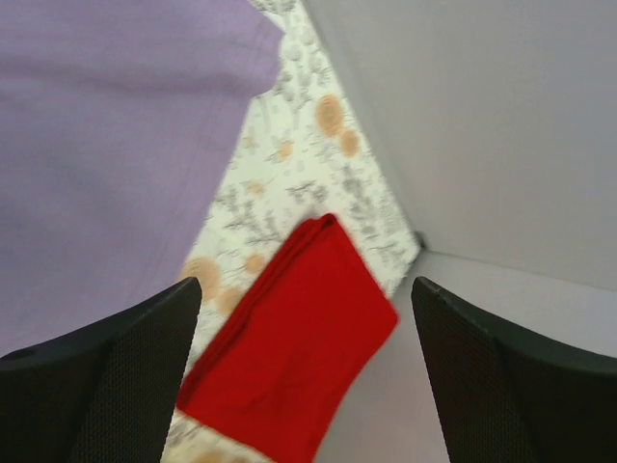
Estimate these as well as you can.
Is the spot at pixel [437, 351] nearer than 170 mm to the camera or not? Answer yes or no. yes
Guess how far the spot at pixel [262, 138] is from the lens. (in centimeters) 32.5
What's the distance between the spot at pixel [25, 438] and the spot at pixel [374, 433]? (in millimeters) 457
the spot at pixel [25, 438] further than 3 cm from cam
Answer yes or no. yes
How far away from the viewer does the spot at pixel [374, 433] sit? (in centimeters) 45.1
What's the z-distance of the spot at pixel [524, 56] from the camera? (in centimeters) 28.3
